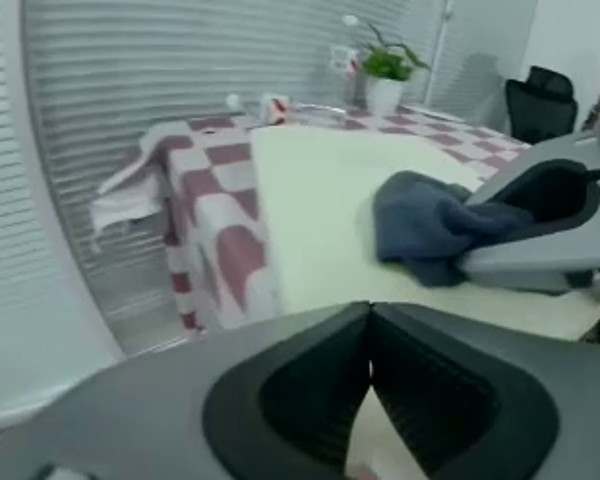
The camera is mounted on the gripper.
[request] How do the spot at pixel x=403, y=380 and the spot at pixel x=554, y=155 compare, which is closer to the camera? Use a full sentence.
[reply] In this photo, of the spot at pixel x=403, y=380 and the spot at pixel x=554, y=155, the one closer to the camera is the spot at pixel x=403, y=380.
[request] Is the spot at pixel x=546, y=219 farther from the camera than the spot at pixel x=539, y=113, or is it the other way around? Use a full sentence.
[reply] In terms of distance to the camera, between the spot at pixel x=546, y=219 and the spot at pixel x=539, y=113 the larger belongs to the spot at pixel x=539, y=113.
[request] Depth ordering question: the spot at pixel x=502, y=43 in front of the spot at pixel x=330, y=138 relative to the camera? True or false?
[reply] false
